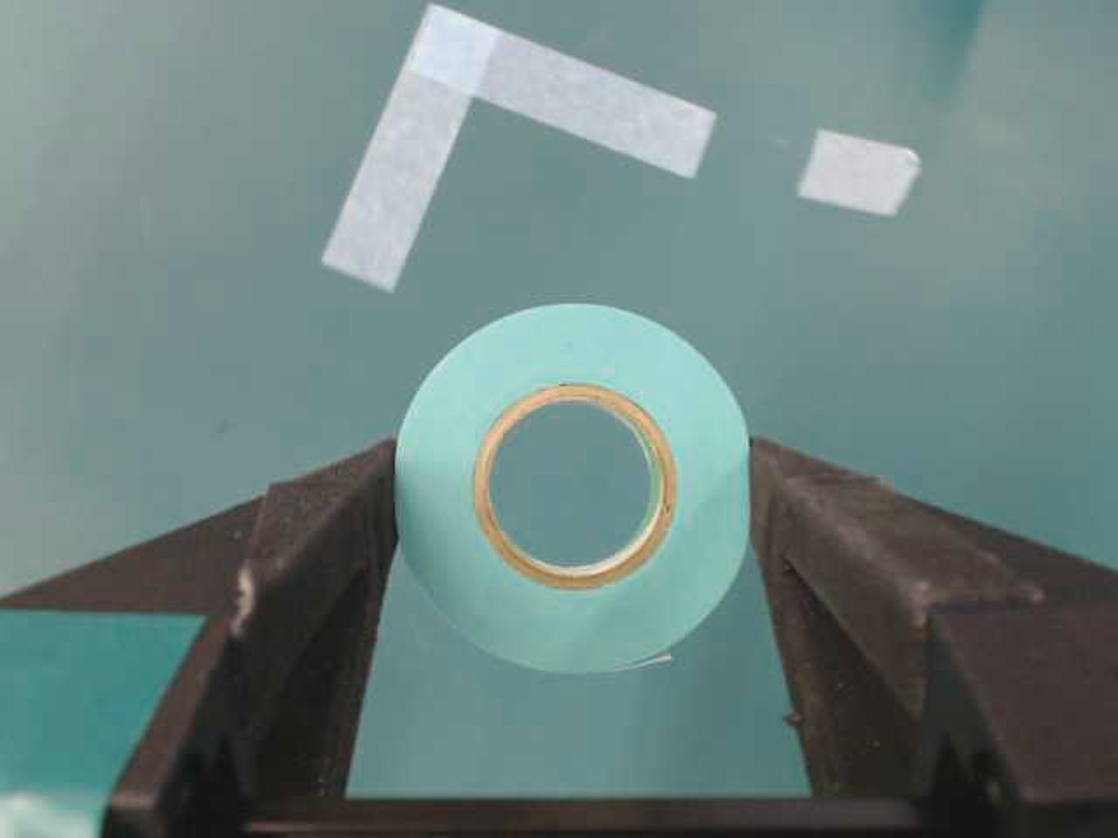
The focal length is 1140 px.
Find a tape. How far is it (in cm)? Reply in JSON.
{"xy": [851, 173], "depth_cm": 28.3}
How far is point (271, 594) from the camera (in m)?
0.099
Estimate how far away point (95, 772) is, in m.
0.078
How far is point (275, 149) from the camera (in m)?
0.268
